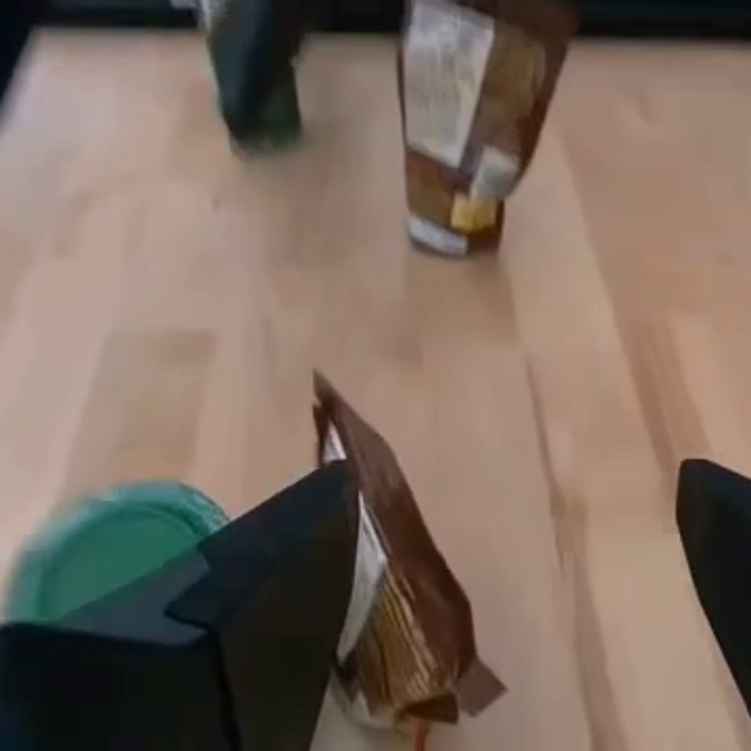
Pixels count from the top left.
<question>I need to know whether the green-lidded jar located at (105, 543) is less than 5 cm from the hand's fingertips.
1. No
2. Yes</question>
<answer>1.</answer>
